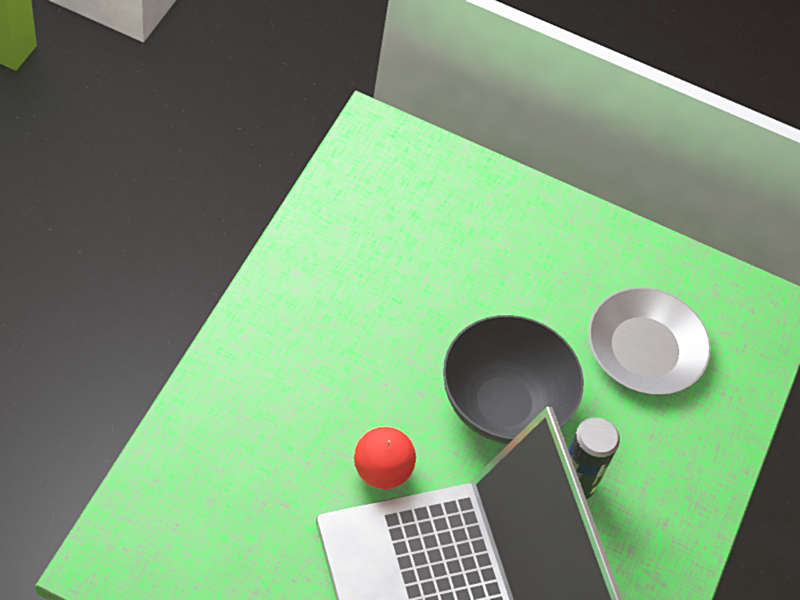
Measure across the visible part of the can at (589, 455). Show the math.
Physical span ≈ 5.2 cm
Edges: (570, 446), (608, 465)
Apparent span = sqrt((608 - 570)^2 + (465 - 446)^2) = 42 px
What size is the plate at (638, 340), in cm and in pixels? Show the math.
Physical span ≈ 16.5 cm
Edges: (589, 340), (709, 340)
Apparent span = 709 - 589 = 120 px
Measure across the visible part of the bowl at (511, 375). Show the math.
Physical span ≈ 17.4 cm
Edges: (447, 394), (577, 357)
Apparent span = sqrt((577 - 447)^2 + (394 - 357)^2) = 135 px
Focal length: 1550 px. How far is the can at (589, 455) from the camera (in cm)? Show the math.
Distance = focal length * physical span / apparent span = 1550 * 5.2 / 42 = 191.9 cm
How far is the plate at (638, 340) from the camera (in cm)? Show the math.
Distance = focal length * physical span / apparent span = 1550 * 16.5 / 120 = 213.1 cm
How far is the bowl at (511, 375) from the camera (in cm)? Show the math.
Distance = focal length * physical span / apparent span = 1550 * 17.4 / 135 = 199.8 cm
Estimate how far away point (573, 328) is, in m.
2.09
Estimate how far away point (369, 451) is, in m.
1.89
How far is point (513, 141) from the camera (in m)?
2.39
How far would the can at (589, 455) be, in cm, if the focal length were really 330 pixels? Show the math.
Distance = focal length * physical span / apparent span = 330 * 5.2 / 42 = 40.9 cm
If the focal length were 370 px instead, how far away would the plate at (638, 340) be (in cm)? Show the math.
Distance = focal length * physical span / apparent span = 370 * 16.5 / 120 = 50.9 cm
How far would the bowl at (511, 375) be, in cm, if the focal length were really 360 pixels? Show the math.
Distance = focal length * physical span / apparent span = 360 * 17.4 / 135 = 46.4 cm
